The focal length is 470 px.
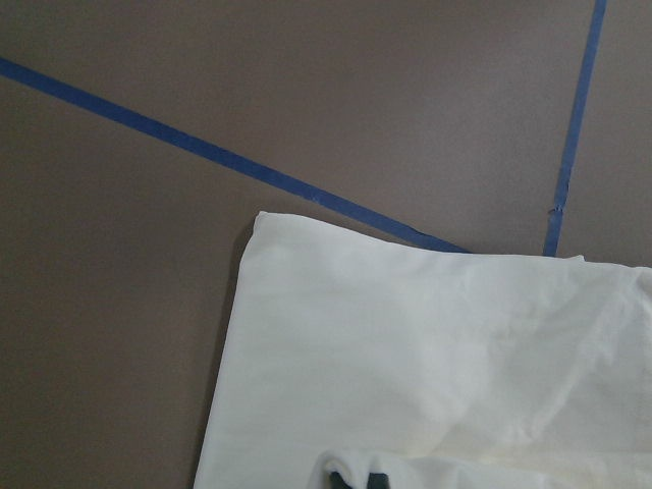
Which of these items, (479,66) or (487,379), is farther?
(479,66)

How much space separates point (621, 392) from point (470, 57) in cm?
25.8

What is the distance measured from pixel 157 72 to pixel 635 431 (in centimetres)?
39.2

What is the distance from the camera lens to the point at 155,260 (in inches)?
10.89

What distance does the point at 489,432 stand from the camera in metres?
0.29

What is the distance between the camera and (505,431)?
0.30m

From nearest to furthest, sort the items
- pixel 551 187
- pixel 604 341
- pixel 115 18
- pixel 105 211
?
pixel 105 211 → pixel 115 18 → pixel 604 341 → pixel 551 187

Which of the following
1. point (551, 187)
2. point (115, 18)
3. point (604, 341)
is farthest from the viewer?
point (551, 187)

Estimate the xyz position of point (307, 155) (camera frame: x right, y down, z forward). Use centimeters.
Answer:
(-1.3, -6.0, 30.8)

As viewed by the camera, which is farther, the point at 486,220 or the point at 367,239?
the point at 486,220

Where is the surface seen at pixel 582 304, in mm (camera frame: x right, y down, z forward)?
(173, 38, 320)

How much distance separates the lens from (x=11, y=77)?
27.7cm

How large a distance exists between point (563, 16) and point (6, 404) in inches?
18.25

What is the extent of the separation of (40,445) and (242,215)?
0.542 ft

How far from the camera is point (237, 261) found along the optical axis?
0.29m

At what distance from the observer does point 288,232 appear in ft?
0.94

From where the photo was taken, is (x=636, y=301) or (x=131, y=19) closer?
(x=131, y=19)

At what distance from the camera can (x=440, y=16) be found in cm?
34.9

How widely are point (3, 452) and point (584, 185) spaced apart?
0.40 meters

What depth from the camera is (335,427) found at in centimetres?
27.8

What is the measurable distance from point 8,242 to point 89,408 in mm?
102

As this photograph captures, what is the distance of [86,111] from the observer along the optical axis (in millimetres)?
283

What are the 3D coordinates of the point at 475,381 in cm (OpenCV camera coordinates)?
(9.4, 8.5, 29.9)
